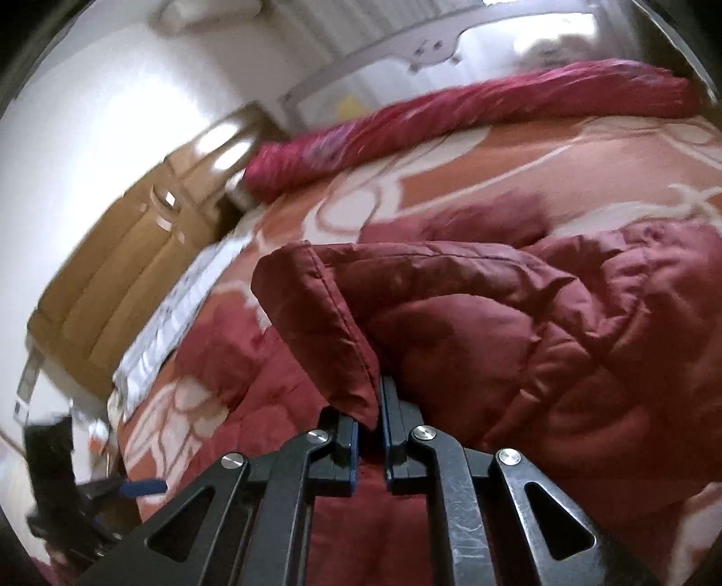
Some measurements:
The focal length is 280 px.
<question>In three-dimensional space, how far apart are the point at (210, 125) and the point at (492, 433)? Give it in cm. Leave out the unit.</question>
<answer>168.9</answer>
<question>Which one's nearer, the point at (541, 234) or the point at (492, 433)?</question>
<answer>point at (492, 433)</answer>
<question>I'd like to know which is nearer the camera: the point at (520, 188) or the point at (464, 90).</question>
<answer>point at (520, 188)</answer>
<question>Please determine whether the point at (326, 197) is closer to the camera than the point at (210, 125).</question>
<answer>Yes</answer>
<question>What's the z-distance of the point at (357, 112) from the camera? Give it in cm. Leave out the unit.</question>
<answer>124.8</answer>
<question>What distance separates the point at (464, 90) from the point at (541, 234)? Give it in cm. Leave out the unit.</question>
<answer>63.5</answer>
